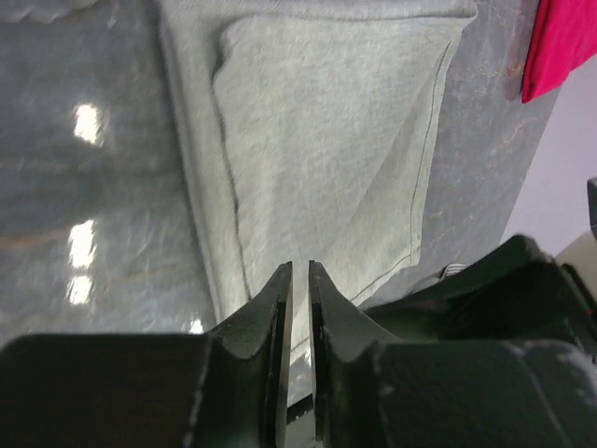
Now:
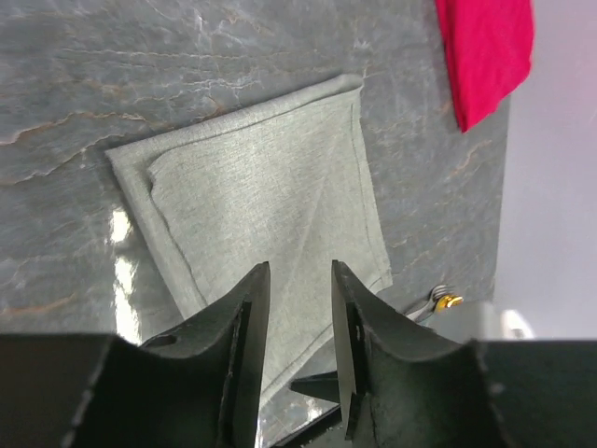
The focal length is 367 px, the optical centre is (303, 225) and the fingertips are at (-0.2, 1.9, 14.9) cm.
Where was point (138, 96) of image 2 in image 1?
out of view
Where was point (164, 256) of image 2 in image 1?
[209, 184]
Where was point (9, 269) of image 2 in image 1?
out of view
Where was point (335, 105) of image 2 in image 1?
[439, 31]
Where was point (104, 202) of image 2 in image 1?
[137, 91]
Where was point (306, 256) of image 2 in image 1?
[355, 214]
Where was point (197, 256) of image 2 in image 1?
[247, 189]
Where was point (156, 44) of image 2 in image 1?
out of view
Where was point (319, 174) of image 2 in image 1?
[399, 116]
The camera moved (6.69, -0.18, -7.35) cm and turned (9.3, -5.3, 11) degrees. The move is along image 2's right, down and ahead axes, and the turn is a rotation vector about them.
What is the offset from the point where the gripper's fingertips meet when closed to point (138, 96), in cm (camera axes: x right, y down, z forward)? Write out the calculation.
In image 1: out of view, so can't triangulate
Depth by eye ≈ 23.7 cm
Right of the camera ≈ -10.8 cm
Down from the camera ≈ -8.4 cm
Offset = (right, down, depth) - fingertips = (-10.8, -8.4, 23.7) - (-0.2, 1.9, 14.9) = (-10.6, -10.3, 8.8) cm
Between the fingers? no
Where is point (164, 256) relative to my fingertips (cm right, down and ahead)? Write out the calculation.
In image 1: (209, 184)
Lens distortion: small
With the camera's turn undone = (209, 184) rotated by (-9.3, 5.3, -11) degrees = (244, 259)
Parallax in x = 244 - 164 = 80 px
Pixels from centre = 244 - 303 = -59 px
Depth = (focal length × move right - pixels from centre × move ahead) / parallax = (367 × 6.69 - (-59) × (-7.35)) / 80 = (2455.23 - 433.65) / 80 = 2021.58 / 80 = 25.3 cm
Right of the camera = (x - centre x) × depth / focal length = (164 - 303) × 25.3 / 367 = -9.6 cm
Down from the camera = (y - centre y) × depth / focal length = (256 - 225) × 25.3 / 367 = 2.1 cm
Offset = (right, down, depth) - fingertips = (-9.6, 2.1, 25.3) - (-0.2, 1.9, 14.9) = (-9.4, 0.2, 10.4) cm
Between the fingers? no
